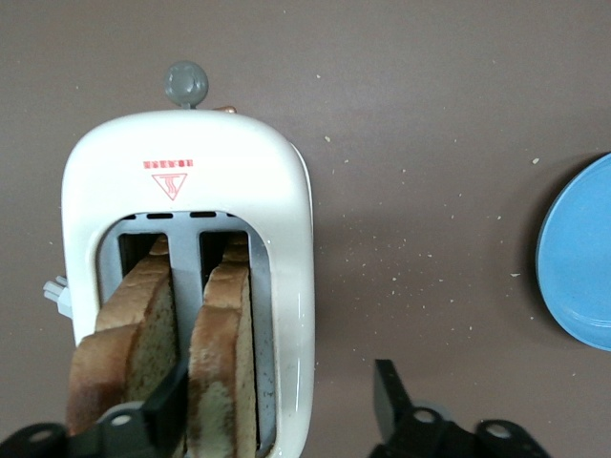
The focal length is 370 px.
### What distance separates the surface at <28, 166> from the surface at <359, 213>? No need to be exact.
30 centimeters

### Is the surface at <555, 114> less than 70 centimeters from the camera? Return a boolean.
true

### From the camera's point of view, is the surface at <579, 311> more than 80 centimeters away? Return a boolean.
false

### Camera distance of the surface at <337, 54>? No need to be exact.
32 centimeters

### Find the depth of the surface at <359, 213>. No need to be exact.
35 centimeters

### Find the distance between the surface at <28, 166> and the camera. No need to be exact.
33 centimeters

